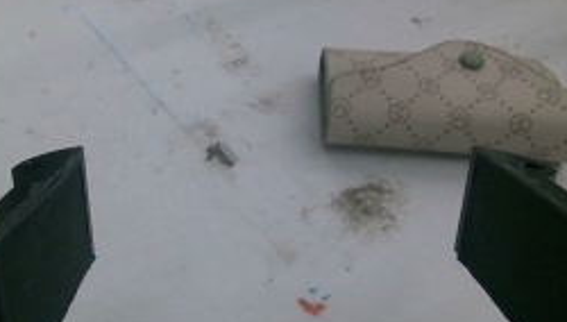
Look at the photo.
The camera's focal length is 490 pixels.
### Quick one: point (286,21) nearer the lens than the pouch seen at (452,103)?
No.

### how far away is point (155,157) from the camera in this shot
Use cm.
Roughly 21.3 centimetres.

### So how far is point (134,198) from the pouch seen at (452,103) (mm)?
Best guess: 136 millimetres.

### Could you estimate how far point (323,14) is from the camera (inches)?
12.4 inches.

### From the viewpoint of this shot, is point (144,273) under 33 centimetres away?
Yes.

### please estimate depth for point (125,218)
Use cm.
The camera is 18.7 centimetres from point (125,218).

